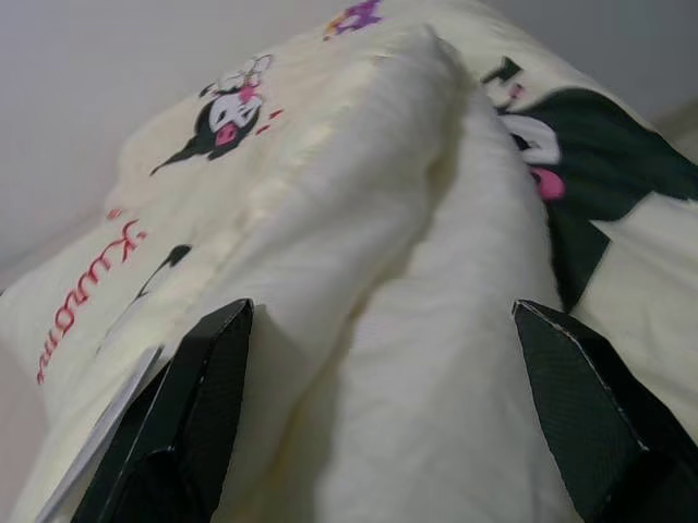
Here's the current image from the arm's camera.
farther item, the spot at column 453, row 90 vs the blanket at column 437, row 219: spot at column 453, row 90
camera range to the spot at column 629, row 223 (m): 0.223
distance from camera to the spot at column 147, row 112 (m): 0.804
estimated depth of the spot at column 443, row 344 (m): 0.121
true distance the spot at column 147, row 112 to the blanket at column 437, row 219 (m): 0.782
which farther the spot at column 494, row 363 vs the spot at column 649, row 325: spot at column 649, row 325
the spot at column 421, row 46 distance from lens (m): 0.253
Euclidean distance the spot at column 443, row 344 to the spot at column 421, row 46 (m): 0.197
